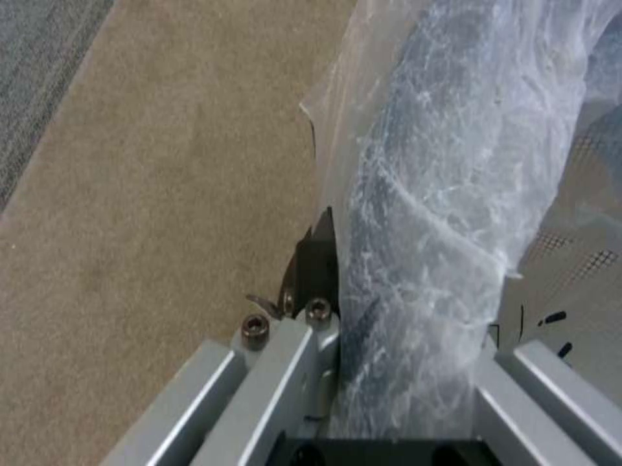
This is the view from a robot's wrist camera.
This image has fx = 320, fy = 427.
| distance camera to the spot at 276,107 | 18.3 in. |
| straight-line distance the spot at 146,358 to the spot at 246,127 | 10.2 in. |
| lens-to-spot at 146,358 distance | 13.9 in. |
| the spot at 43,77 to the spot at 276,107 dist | 13.2 in. |
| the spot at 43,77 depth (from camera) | 17.4 in. |
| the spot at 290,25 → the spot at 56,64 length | 13.8 in. |
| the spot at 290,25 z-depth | 20.2 in. |
